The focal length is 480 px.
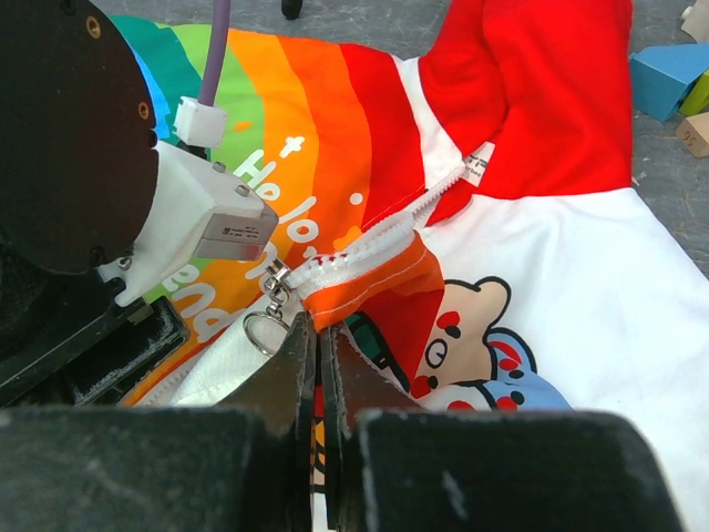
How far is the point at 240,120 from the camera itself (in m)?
0.334

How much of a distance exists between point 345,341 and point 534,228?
0.198 m

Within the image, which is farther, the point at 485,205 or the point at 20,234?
the point at 485,205

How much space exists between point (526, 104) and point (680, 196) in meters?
0.111

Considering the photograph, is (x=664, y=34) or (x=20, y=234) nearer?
(x=20, y=234)

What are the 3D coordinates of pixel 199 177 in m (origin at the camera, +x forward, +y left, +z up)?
(0.167, 0.055, 0.031)

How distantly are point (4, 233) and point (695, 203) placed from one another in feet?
1.160

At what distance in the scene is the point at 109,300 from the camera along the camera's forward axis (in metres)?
0.165

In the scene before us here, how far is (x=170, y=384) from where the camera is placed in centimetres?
25.5

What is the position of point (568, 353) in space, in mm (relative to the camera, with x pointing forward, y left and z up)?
(255, -111, -45)

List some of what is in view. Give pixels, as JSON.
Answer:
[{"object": "white zipper", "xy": [379, 239]}]

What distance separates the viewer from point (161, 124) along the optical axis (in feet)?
1.115

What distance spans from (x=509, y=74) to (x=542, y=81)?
2.4 cm

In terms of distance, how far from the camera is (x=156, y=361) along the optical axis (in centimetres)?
18.7

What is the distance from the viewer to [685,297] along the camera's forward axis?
0.253m

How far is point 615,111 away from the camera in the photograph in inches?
11.47

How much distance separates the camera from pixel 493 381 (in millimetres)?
235

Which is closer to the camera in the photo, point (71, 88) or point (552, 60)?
point (71, 88)
